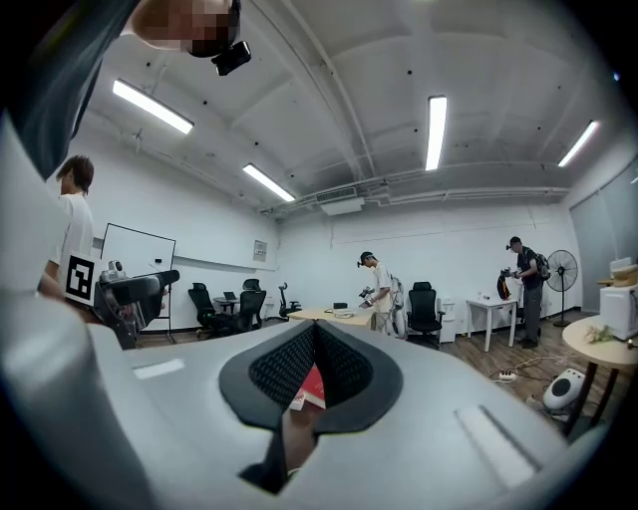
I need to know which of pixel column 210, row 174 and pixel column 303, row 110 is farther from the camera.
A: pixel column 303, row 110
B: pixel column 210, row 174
B: pixel column 210, row 174

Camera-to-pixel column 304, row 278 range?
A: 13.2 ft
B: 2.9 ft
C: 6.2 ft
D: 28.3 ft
A: 13.2 ft

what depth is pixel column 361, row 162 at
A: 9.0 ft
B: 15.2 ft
A: 9.0 ft

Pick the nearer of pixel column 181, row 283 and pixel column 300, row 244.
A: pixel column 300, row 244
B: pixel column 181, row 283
B: pixel column 181, row 283

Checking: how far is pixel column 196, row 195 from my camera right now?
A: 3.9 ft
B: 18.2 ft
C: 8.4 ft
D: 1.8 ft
C: 8.4 ft

